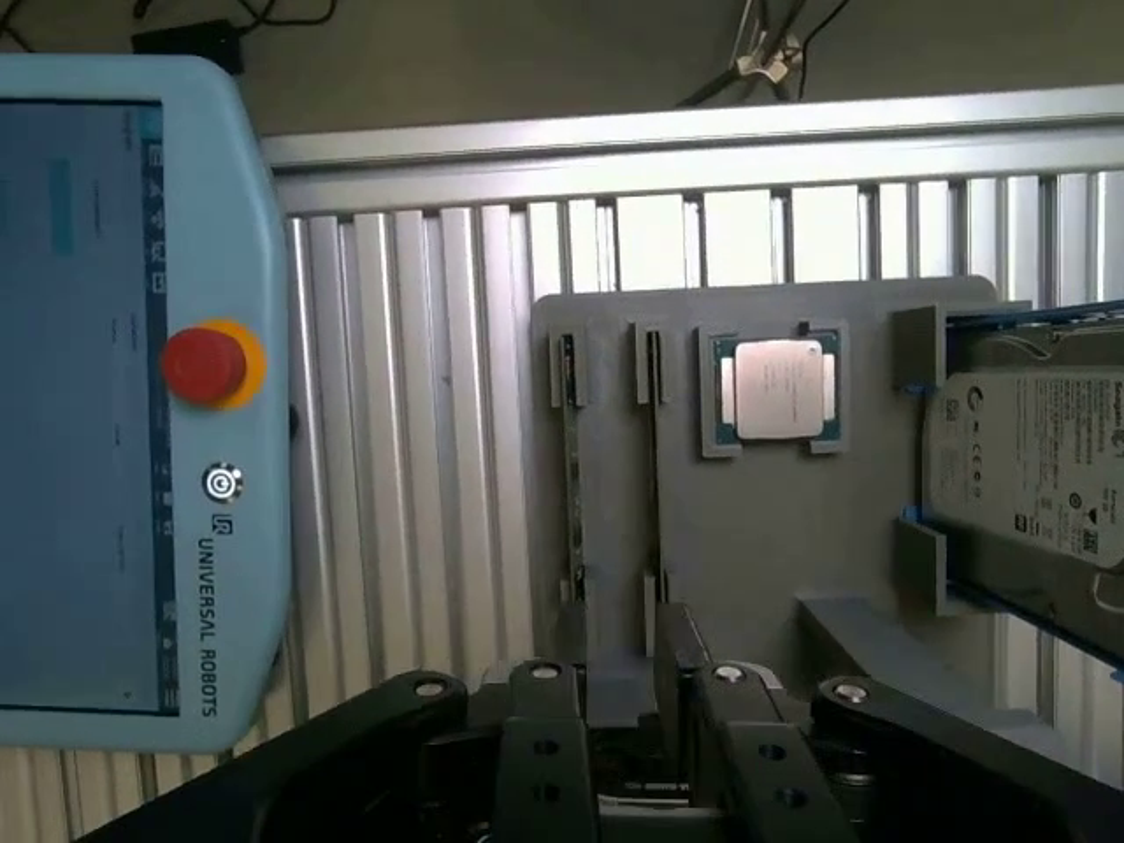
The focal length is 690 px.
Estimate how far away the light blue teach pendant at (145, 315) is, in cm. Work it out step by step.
Physical size ≈ 29.5 cm
Endpoints: (145, 57), (145, 750)
Size in the image = 750 - 57 = 693 px
Distance from the camera = focal length * physical size / size in the image = 690 * 29.5 / 693 = 29.4 cm
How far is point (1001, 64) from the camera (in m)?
1.07
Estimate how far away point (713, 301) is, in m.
0.31
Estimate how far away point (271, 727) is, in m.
0.34
